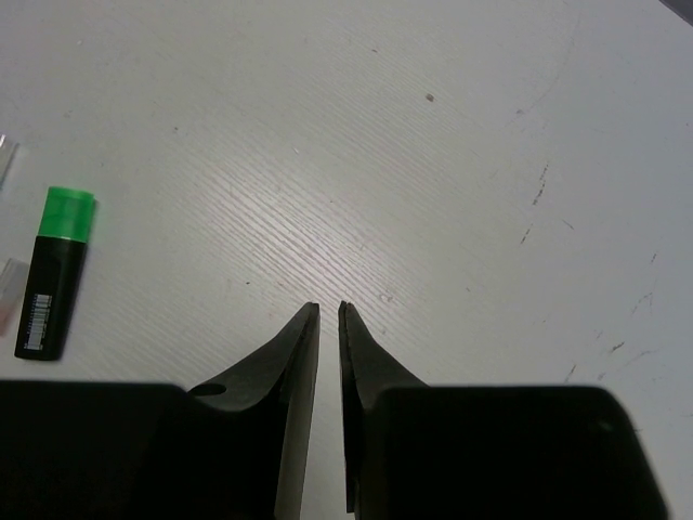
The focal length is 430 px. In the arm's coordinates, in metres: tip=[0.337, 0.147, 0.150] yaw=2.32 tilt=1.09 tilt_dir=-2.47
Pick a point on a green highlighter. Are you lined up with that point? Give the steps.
Green highlighter: at (59, 255)
Spot straight below the gripper: (307, 332)
Error right in the picture: about -0.152 m
Error up in the picture: about 0.043 m
Picture right, in the arm's axes = (cos(yaw), sin(yaw)) = (cos(2.32), sin(2.32)) = (-0.681, 0.732)
Picture up, in the arm's axes = (-sin(yaw), cos(yaw)) = (-0.732, -0.681)
Move = error right * picture right + error up * picture up = -0.152 * (-0.681, 0.732) + 0.043 * (-0.732, -0.681) = (0.072, -0.141) m
Goal = tip + move = (0.337, 0.147) + (0.072, -0.141) = (0.409, 0.006) m
Distance to move = sqrt(0.072^2 + (-0.141)^2) = 0.158 m
Lined up (within 0.02 m)? 0.158 >= 0.02, so no
